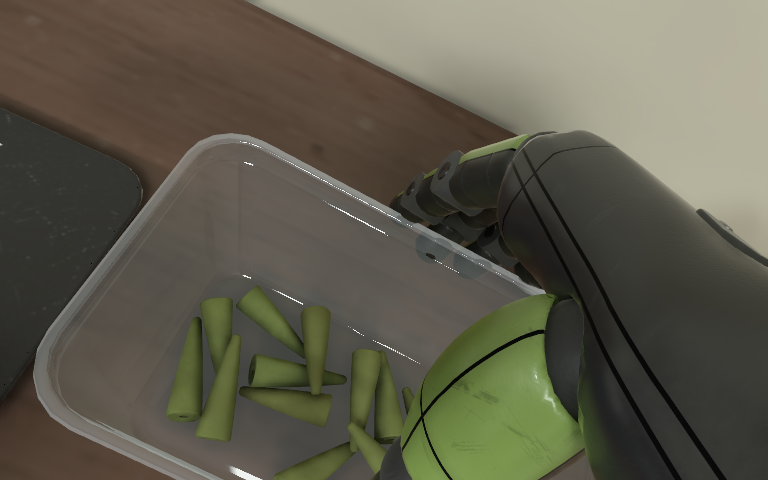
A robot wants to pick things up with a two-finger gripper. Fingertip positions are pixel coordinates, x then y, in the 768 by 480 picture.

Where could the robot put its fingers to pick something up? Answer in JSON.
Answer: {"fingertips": [[161, 335], [347, 412]]}

